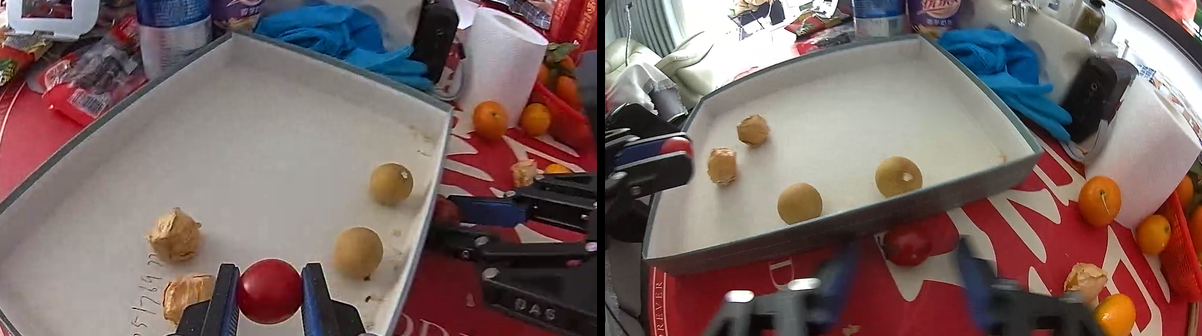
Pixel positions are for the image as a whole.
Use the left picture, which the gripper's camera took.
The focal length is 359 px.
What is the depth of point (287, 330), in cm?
16.6
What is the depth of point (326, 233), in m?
0.21
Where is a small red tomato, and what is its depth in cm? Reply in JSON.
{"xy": [268, 292], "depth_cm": 10.8}
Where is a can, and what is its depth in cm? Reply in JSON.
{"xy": [172, 15], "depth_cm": 25.1}
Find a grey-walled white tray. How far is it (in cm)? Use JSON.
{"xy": [219, 114], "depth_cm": 27.3}
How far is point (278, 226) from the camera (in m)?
0.21
